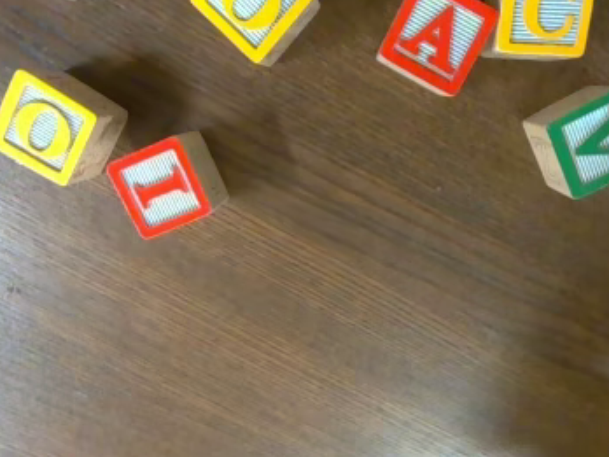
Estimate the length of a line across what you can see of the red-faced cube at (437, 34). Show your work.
Physical span ≈ 2.9 cm
Edges: (399, 14), (476, 56)
Span in pixels = √((476 - 399)² + (56 - 14)²) = 88 px
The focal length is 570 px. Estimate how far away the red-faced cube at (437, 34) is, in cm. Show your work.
Depth = focal length × physical span / span in pixels = 570 × 2.9 / 88 = 18.8 cm
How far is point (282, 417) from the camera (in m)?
0.27
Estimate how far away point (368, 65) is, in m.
0.22
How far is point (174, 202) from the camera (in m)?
0.21
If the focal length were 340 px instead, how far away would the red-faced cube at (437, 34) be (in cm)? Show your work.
Depth = focal length × physical span / span in pixels = 340 × 2.9 / 88 = 11.2 cm
